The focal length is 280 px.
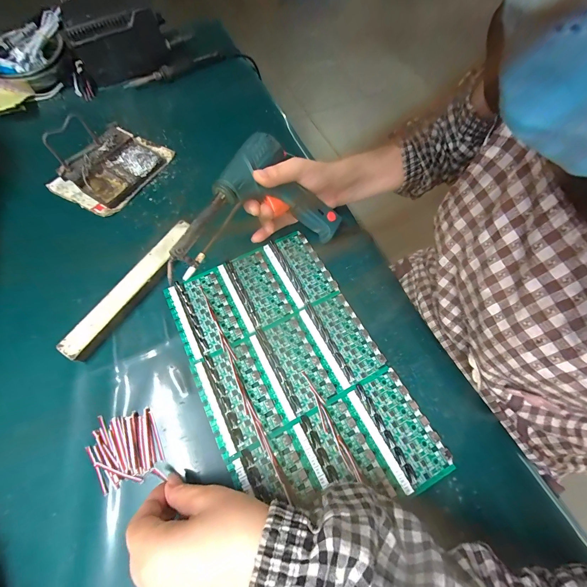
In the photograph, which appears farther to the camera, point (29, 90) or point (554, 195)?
point (29, 90)

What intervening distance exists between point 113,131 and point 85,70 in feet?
0.584

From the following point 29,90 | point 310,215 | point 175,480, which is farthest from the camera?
point 29,90

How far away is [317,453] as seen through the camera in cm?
26.9

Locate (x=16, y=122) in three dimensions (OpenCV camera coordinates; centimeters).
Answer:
(-46.3, -28.5, 47.4)

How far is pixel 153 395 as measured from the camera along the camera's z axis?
298 millimetres

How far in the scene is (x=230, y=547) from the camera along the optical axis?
17.2 centimetres

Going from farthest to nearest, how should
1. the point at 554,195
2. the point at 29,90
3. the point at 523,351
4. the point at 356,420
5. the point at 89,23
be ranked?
the point at 29,90 → the point at 89,23 → the point at 356,420 → the point at 523,351 → the point at 554,195

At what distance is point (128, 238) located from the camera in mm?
383

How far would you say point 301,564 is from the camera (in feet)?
0.545

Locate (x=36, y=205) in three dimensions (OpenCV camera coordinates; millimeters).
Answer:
(-369, -126, 407)

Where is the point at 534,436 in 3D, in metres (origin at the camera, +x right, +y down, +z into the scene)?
(0.252, 0.150, 0.296)

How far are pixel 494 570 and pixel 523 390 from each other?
12.7 cm

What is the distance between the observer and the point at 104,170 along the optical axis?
417 mm

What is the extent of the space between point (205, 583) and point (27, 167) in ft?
1.861

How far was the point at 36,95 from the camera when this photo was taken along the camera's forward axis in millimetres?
493

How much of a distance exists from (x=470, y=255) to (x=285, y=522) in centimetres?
24.4

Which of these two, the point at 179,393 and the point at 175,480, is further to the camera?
the point at 179,393

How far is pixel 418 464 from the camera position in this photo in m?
0.263

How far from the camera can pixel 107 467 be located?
264 mm

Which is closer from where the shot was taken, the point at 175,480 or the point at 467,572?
the point at 467,572

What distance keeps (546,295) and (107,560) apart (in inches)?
15.81

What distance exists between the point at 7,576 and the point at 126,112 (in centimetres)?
61.9
